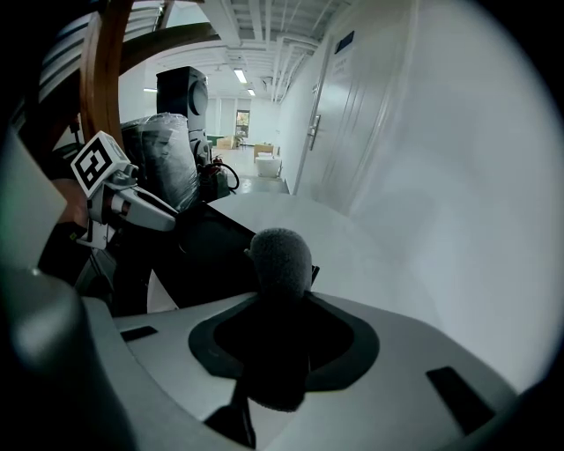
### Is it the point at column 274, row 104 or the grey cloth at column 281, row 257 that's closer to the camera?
The grey cloth at column 281, row 257.

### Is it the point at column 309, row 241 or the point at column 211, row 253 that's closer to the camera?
The point at column 211, row 253.

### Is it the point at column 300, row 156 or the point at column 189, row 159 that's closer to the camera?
The point at column 189, row 159.

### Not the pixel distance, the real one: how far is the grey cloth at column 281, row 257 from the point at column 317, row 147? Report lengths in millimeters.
1231 millimetres.

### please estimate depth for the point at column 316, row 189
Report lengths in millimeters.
1046 millimetres.

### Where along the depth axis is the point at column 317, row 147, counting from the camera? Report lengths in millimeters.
1047 millimetres.

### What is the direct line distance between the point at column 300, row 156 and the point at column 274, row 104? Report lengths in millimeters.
4937 millimetres.

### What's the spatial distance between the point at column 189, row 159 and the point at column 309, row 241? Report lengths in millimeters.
1453 millimetres.

